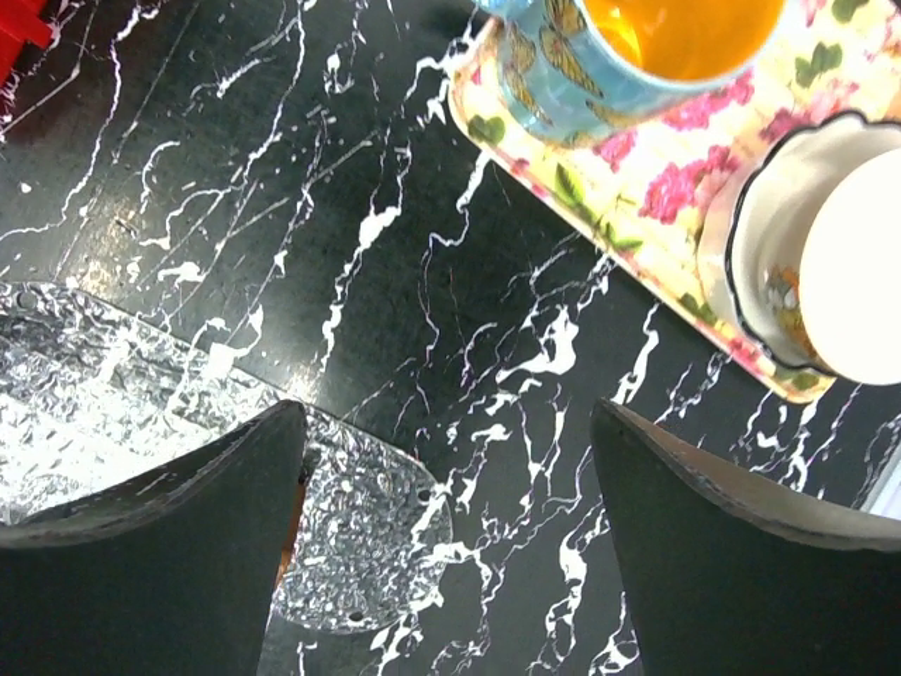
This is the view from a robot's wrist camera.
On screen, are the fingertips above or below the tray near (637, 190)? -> Below.
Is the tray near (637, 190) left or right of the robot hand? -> Right.
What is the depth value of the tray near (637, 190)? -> About 31.6 cm.
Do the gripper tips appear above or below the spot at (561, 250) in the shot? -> Below.
